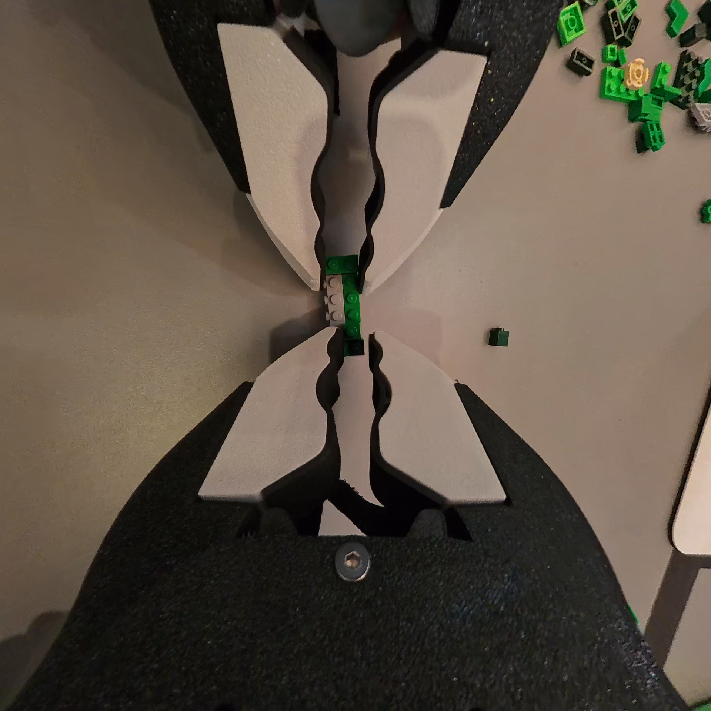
What depth would a depth sensor at the camera report for point [71, 411] in centimetres? Round it. Tell me briefly.

Close to 14 centimetres.

Compared with point [456, 357], is point [303, 59] closer to the camera? (yes/no)

Yes.

I'd like the distance from the camera to point [295, 155]. I need it in centimetres. Round it. Answer in a sentence.

I'd estimate 9 centimetres.

Work out whether point [464, 48] or point [285, 316] is the more distant one. Tell me briefly.

Farther: point [285, 316]

What distance is point [319, 420] from the camera at in centimetres? Round it. Tell me briefly.

About 8 centimetres.

Distance from point [285, 316] to point [71, 411] in centimetres? Round it. Tell me briefly.

Around 11 centimetres, point to point.

